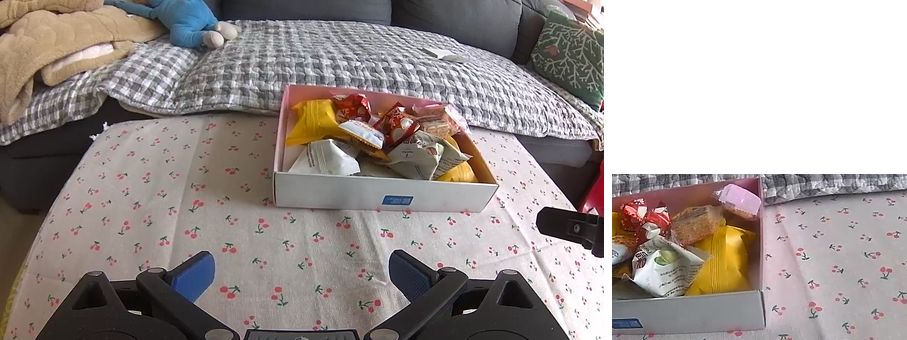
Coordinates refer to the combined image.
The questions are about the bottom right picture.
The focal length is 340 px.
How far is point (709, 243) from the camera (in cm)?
31.1
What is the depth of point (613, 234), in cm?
38.4
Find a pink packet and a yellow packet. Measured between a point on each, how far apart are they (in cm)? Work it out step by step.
Pink packet: at (739, 197), depth ~ 32.8 cm
Yellow packet: at (727, 256), depth ~ 30.0 cm
Offset across the image ~ 6.0 cm
Depth offset = 32.8 - 30.0 = 2.8 cm
Distance = sqrt(offset across the image**2 + depth offset**2) = sqrt(6.0**2 + 2.8**2) = 6.6 cm
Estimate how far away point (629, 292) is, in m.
0.317
